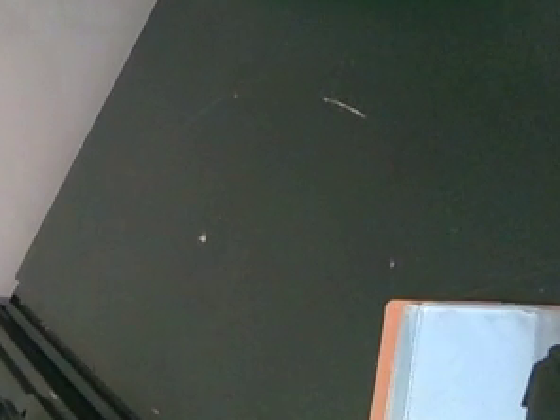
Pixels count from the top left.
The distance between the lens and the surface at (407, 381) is 34.4 centimeters.
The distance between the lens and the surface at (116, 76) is 76.3 centimeters.
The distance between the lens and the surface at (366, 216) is 41.3 centimeters.
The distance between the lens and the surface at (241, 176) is 50.2 centimeters.
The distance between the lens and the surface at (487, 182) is 37.0 centimeters.
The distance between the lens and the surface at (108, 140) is 66.3 centimeters.
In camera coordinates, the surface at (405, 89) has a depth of 43.0 centimeters.
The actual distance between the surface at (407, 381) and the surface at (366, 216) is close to 9.9 centimeters.
